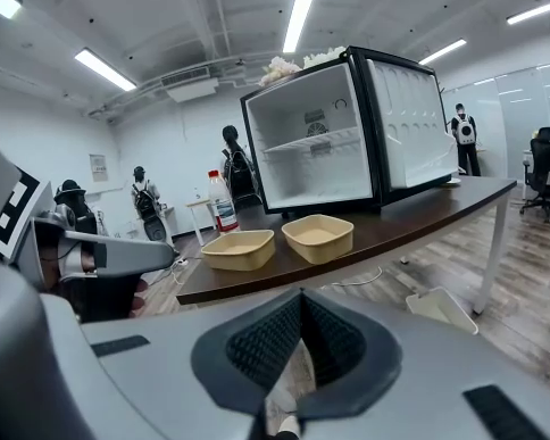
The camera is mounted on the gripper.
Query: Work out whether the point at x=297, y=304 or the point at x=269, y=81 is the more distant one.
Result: point at x=269, y=81
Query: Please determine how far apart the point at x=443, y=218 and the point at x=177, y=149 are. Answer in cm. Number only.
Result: 439.2
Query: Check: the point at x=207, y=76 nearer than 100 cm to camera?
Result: Nope
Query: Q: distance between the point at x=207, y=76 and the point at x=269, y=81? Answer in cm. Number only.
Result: 323.5
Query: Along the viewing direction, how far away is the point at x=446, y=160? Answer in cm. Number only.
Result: 41.5
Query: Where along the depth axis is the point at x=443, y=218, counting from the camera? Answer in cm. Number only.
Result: 29.8
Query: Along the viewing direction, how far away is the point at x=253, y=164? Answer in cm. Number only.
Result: 63.8
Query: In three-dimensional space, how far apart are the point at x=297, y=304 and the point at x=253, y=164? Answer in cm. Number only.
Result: 60.6
